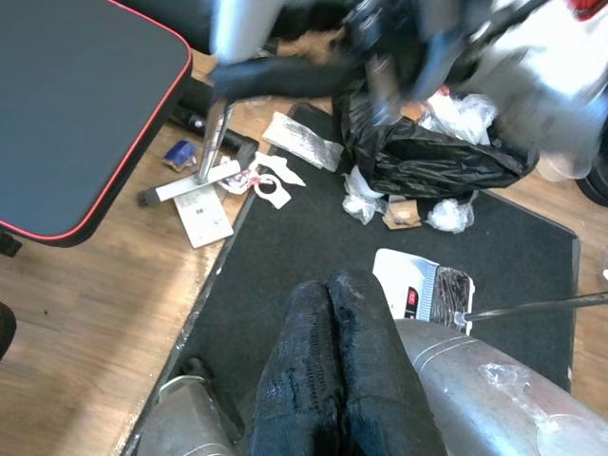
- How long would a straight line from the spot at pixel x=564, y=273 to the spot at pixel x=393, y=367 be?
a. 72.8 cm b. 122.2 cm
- b
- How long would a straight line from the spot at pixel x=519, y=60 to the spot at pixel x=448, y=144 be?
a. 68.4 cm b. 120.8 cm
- a
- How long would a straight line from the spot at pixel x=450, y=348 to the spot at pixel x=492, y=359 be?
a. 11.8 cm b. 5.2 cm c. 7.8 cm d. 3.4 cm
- d
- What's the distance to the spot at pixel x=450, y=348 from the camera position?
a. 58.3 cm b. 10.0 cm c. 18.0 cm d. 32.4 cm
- d
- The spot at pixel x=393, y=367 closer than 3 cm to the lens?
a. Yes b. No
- b
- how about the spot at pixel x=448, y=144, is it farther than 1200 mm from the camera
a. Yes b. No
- b
